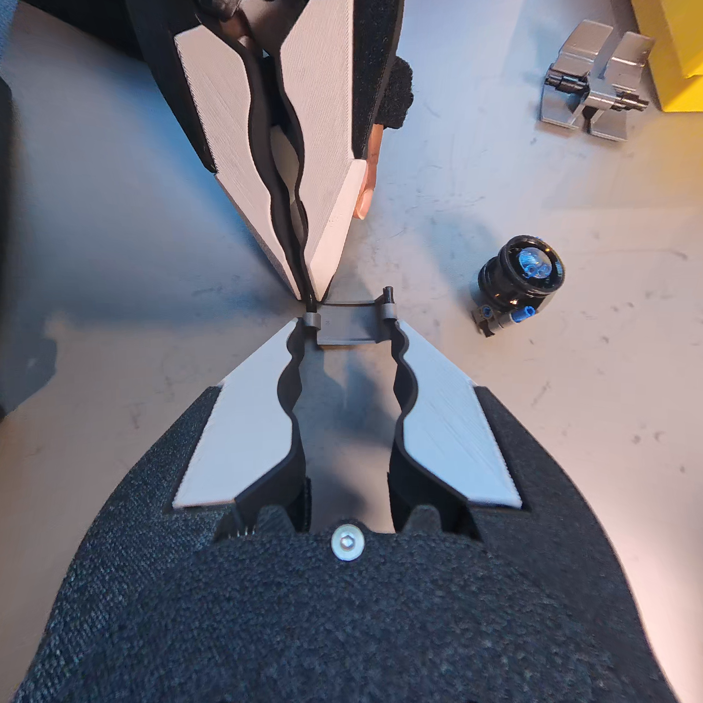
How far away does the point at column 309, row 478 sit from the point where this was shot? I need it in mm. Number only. 142
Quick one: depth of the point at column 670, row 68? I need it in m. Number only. 0.184
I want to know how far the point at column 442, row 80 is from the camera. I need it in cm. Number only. 18.8
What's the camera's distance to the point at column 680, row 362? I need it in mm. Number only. 165
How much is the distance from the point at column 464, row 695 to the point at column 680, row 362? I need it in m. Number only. 0.216
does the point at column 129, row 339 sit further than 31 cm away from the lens No.
